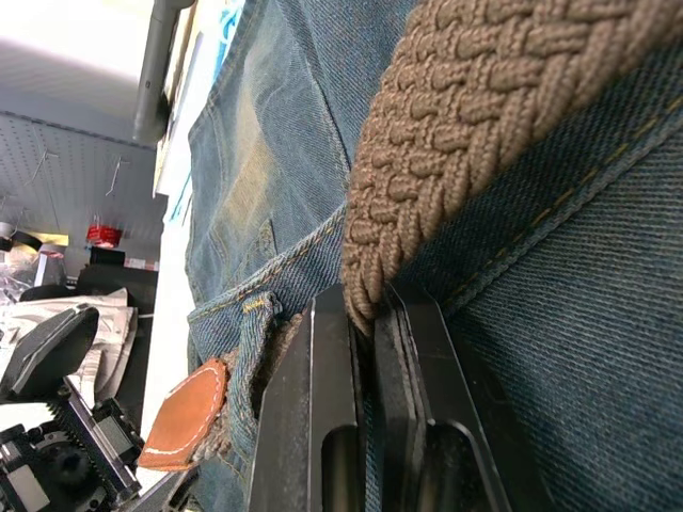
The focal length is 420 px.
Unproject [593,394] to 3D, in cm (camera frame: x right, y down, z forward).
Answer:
(4.5, 2.5, 7.2)

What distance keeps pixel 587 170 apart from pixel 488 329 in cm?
3.7

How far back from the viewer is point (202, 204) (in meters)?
0.348

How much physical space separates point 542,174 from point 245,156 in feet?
0.670

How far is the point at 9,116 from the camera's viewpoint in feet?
2.742

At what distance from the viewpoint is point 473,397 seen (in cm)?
6.2

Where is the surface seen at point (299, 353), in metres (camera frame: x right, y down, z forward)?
(-0.007, 0.017, 0.070)

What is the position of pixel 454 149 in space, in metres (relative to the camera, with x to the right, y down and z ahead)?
(0.017, -0.016, 0.064)

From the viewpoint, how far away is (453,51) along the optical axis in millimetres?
66

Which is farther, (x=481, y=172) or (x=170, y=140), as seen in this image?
(x=170, y=140)

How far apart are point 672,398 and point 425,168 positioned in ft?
0.173

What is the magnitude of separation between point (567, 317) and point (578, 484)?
30mm

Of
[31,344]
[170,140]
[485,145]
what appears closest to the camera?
[485,145]

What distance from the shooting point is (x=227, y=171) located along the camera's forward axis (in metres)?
0.290

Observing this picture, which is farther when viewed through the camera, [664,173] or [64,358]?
[64,358]

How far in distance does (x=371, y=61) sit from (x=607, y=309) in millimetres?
88

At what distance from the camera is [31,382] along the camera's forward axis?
189 mm

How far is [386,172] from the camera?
0.240 ft

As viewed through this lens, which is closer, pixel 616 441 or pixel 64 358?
pixel 616 441

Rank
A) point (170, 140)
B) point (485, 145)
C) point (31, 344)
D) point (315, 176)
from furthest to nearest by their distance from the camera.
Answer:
point (170, 140) → point (31, 344) → point (315, 176) → point (485, 145)

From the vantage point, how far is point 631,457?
0.222ft

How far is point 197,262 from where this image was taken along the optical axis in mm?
317
